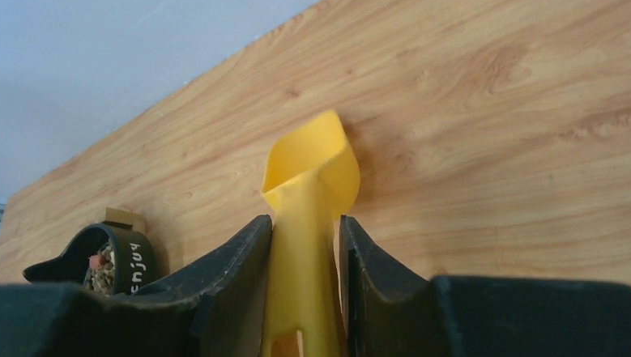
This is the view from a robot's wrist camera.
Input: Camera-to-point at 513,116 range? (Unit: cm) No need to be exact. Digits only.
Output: 20
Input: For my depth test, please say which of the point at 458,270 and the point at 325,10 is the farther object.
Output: point at 325,10
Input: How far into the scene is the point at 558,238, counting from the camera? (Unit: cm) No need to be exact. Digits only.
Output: 17
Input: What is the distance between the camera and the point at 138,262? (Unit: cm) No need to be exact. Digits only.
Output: 31
